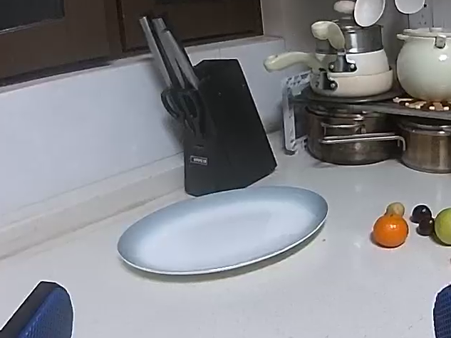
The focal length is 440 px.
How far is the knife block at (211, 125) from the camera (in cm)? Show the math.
True size ≈ 13.8 cm
Edges: (183, 131), (258, 117)
Apparent size = √((258 − 183)² + (131 − 117)²) = 76 px
Distance from the camera = focal length × true size / apparent size = 440 × 13.8 / 76 = 79.9 cm
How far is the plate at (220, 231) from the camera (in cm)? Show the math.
True size ≈ 30.2 cm
Edges: (117, 250), (326, 213)
Apparent size = √((326 − 117)² + (250 − 213)²) = 212 px
Distance from the camera = focal length × true size / apparent size = 440 × 30.2 / 212 = 62.7 cm
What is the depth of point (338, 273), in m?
0.512
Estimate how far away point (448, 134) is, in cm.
73.6
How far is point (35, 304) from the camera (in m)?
0.092
